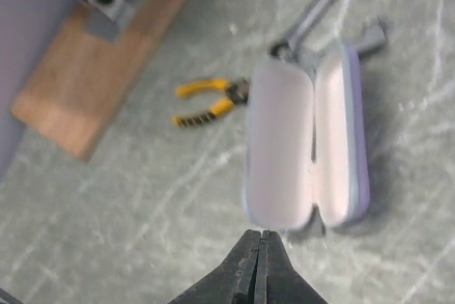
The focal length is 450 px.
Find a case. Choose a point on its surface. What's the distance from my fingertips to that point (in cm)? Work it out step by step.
Where the fingertips would meet: at (260, 240), depth ≈ 14.9 cm
Case: at (304, 154), depth ≈ 47.4 cm
Forward = object depth − fingertip depth = 47.4 − 14.9 = 32.5 cm
Right of the fingertips ≈ 3.4 cm
Down from the fingertips ≈ -5.0 cm
Straight-line distance = √(forward² + right² + down²) = √(32.5² + 3.4² + (-5.0)²) = 33.1 cm
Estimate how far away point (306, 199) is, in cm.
45.5
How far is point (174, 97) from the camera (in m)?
0.593
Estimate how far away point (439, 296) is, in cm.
38.1
